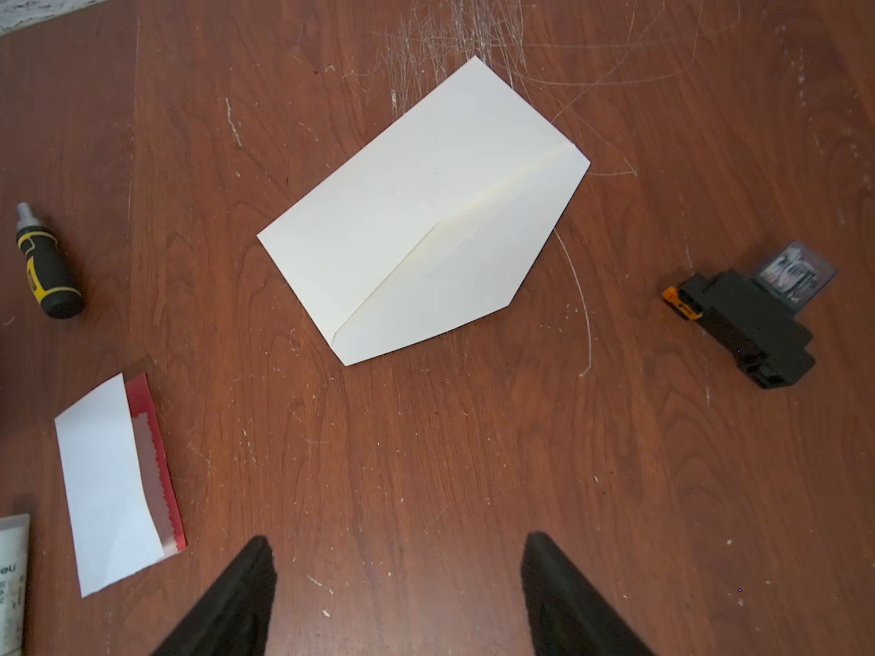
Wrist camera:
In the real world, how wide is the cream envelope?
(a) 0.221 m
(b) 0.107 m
(a) 0.221 m
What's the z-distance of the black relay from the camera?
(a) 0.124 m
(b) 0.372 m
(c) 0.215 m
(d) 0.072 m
(c) 0.215 m
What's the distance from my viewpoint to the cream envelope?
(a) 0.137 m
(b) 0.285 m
(b) 0.285 m
